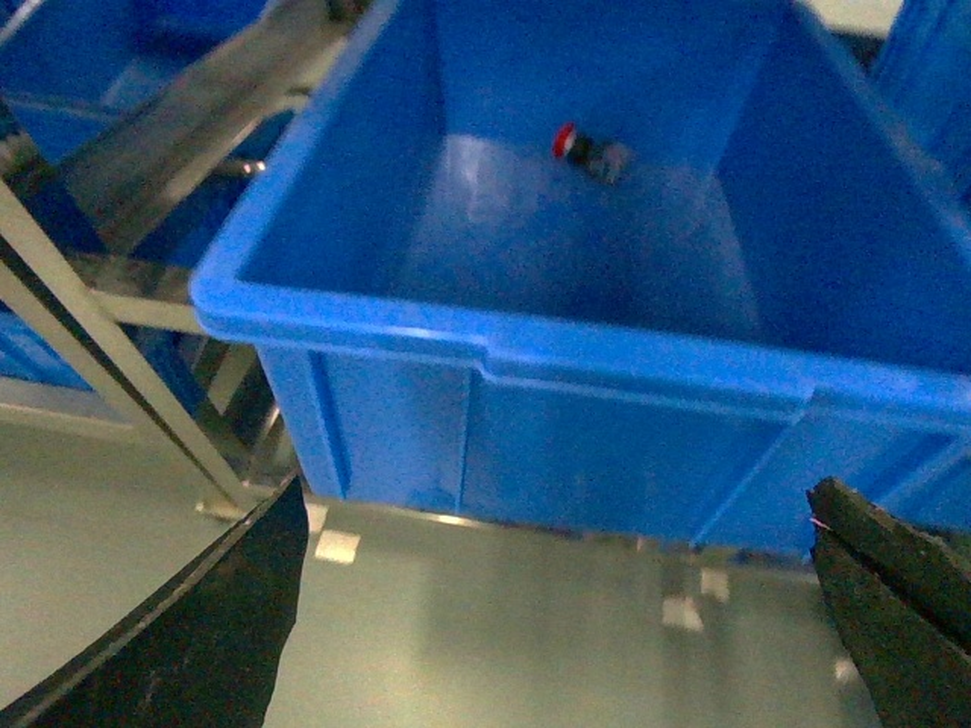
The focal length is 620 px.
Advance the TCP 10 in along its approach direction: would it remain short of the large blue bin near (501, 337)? no
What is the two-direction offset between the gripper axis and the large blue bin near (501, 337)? left 0.3 in and down 1.3 in
